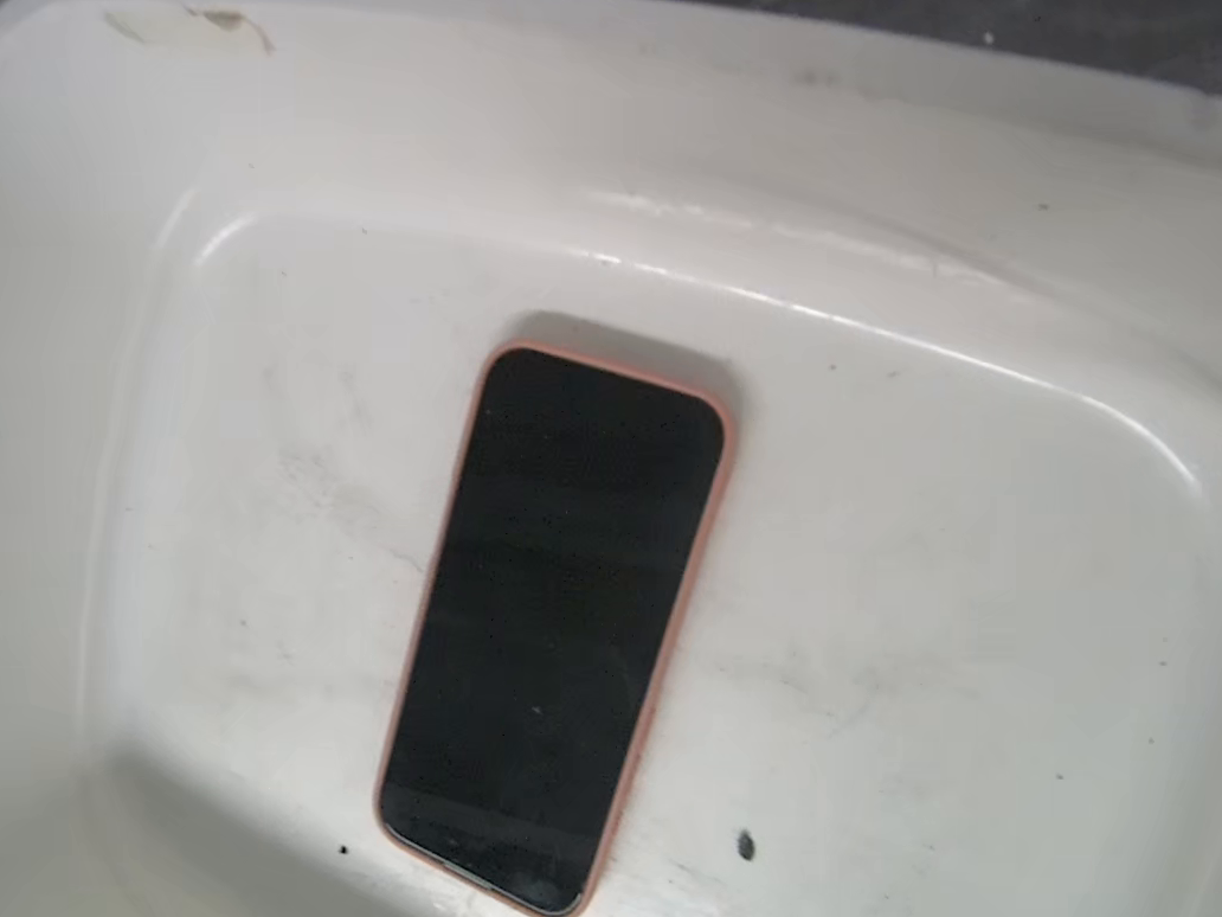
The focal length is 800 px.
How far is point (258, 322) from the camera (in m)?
0.264
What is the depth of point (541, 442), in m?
0.223
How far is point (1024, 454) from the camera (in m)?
0.186
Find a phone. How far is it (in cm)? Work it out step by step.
Position in the image: (590, 479)
Edges: (463, 877), (622, 367)
Size in the image = √((622 - 463)² + (877 - 367)²) = 534 px
Real size ≈ 14.9 cm
Distance = focal length · real size / size in the image = 800 · 14.9 / 534 = 22.3 cm
